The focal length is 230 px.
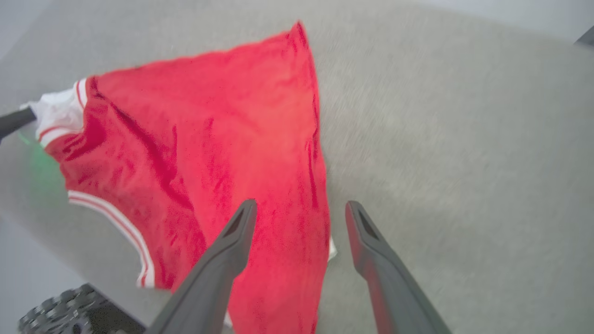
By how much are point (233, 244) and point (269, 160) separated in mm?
163

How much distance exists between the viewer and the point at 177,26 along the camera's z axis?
34.8 cm

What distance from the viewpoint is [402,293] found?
6.3cm

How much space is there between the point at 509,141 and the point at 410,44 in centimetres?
16.9

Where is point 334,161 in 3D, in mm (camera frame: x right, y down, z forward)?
(40, -25, 241)

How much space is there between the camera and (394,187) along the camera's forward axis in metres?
0.227

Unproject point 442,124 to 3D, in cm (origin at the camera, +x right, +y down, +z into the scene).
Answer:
(15.8, -6.6, 24.5)

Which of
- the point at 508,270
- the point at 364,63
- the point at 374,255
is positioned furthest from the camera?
the point at 364,63

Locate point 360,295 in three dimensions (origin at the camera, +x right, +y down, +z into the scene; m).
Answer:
(0.057, 0.100, 0.204)

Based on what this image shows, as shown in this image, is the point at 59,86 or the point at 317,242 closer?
the point at 317,242

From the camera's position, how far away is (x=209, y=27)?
1.110 feet

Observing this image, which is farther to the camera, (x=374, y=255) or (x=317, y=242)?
(x=317, y=242)

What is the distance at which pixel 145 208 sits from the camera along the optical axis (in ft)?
0.800

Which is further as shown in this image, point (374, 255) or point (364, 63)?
point (364, 63)

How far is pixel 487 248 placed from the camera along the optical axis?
0.203 meters

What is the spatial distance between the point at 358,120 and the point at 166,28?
0.336 meters

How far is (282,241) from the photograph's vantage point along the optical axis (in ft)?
0.711

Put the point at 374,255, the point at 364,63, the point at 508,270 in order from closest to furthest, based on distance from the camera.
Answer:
the point at 374,255 → the point at 508,270 → the point at 364,63

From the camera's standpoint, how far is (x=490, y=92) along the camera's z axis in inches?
10.19

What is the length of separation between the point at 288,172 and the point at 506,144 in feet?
0.759

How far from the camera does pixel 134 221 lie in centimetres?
24.5

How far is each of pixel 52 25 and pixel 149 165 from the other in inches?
18.86

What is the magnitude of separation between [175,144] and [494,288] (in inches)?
13.64
